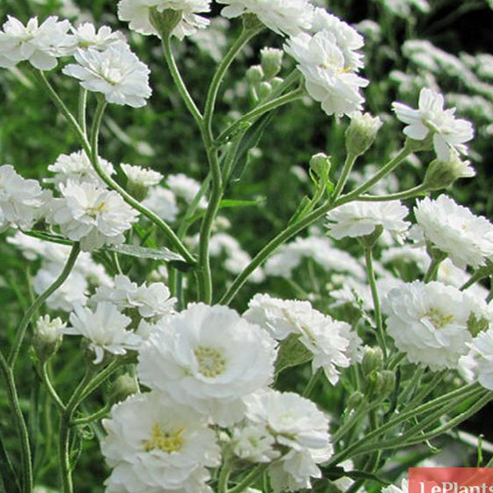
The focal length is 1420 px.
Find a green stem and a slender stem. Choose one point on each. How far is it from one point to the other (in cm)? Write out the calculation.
Green stem: pixel (309, 222), depth ≈ 21.1 cm
Slender stem: pixel (105, 174), depth ≈ 21.5 cm
Offset across the image ≈ 3.1 cm
Depth offset = 21.5 - 21.1 = 0.4 cm
Straight-line distance = sqrt(offset across the image^2 + depth offset^2) = sqrt(3.1^2 + 0.4^2) = 3.1 cm
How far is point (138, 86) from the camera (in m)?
0.212
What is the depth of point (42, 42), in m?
0.215
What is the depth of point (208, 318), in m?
0.180
